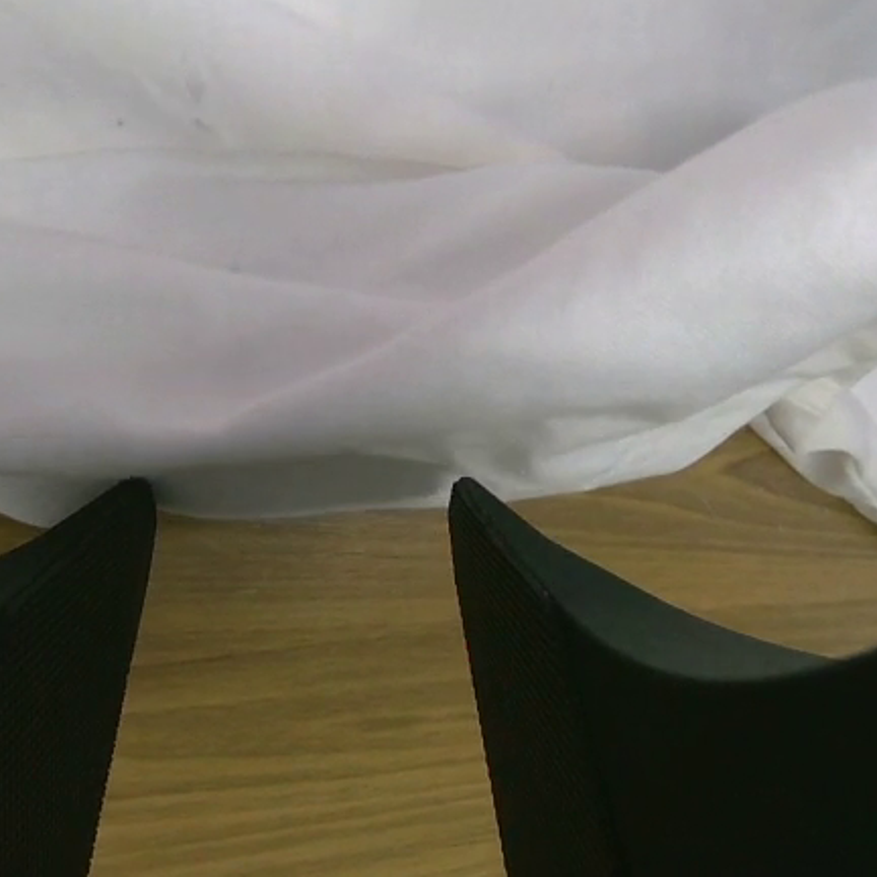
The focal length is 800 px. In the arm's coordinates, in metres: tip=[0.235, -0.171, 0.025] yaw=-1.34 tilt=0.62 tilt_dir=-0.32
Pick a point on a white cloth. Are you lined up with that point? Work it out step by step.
White cloth: at (273, 208)
Going straight down, the gripper lands at: (283, 482)
Error right in the picture: about 0.001 m
Error up in the picture: about 0.052 m
Picture right, in the arm's axes = (cos(yaw), sin(yaw)) = (cos(-1.34), sin(-1.34)) = (0.229, -0.973)
Picture up, in the arm's axes = (-sin(yaw), cos(yaw)) = (0.973, 0.229)
Move = error right * picture right + error up * picture up = 0.001 * (0.229, -0.973) + 0.052 * (0.973, 0.229) = (0.051, 0.011) m
Target = tip + move = (0.235, -0.171) + (0.051, 0.011) = (0.286, -0.160) m
Distance to move = sqrt(0.051^2 + 0.011^2) = 0.052 m
Lined up (within 0.02 m)? 0.052 >= 0.02, so no
